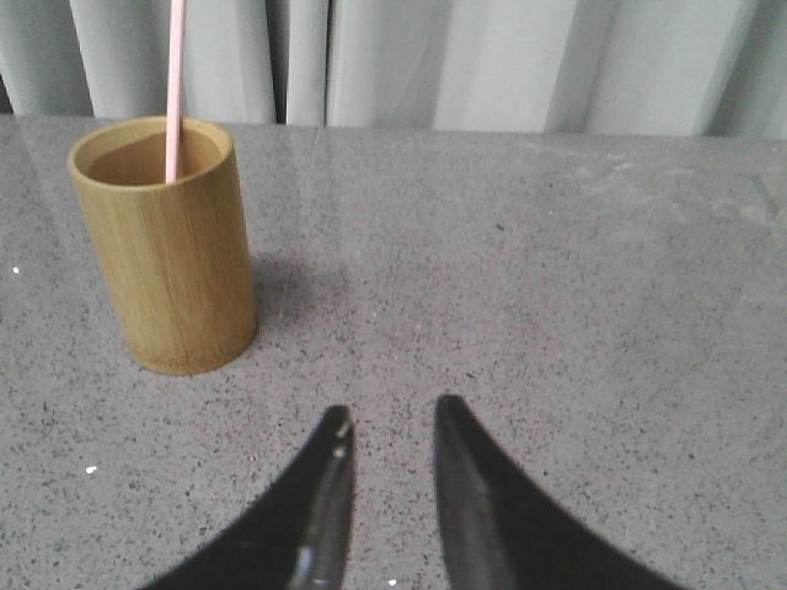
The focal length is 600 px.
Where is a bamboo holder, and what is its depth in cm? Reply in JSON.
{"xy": [170, 245], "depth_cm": 29.9}
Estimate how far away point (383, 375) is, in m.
0.368
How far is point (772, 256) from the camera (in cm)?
48.7
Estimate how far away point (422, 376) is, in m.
0.369
